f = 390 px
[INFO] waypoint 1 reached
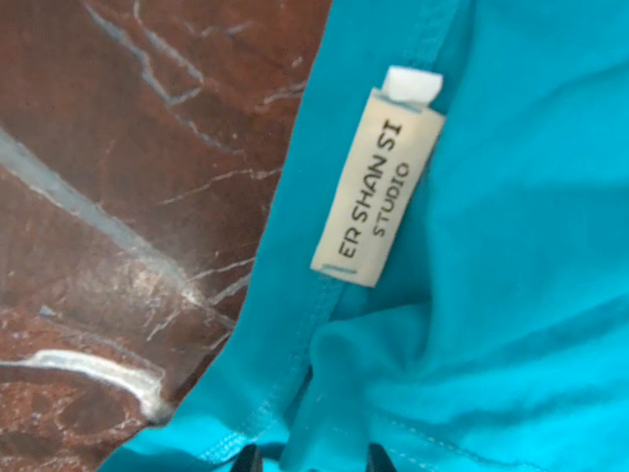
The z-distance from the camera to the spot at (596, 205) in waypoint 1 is 8.2 cm.
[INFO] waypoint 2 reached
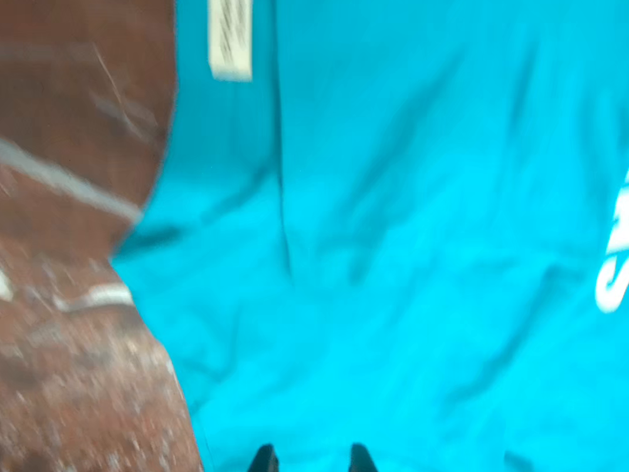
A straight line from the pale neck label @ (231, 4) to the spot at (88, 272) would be 12.1 cm long.
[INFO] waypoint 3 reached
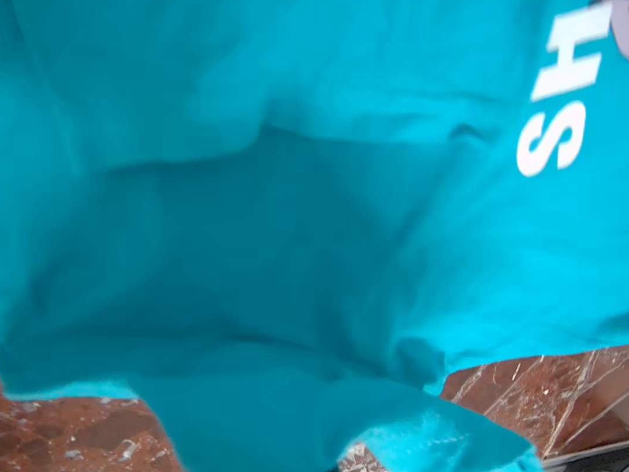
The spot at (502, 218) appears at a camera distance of 18.5 cm.
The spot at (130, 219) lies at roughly 13.5 cm from the camera.
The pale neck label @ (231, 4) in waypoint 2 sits 15.8 cm from the camera.
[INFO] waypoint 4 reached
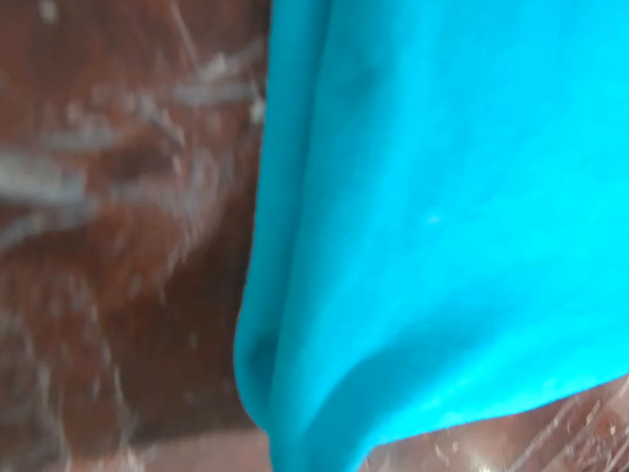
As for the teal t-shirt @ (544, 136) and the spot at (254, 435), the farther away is the spot at (254, 435).
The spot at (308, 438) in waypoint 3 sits 9.9 cm from the camera.
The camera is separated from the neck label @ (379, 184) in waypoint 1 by 8.5 cm.
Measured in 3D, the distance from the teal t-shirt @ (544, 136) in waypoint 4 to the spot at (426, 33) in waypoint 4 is 2.7 cm.
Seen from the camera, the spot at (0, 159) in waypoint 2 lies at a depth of 15.7 cm.
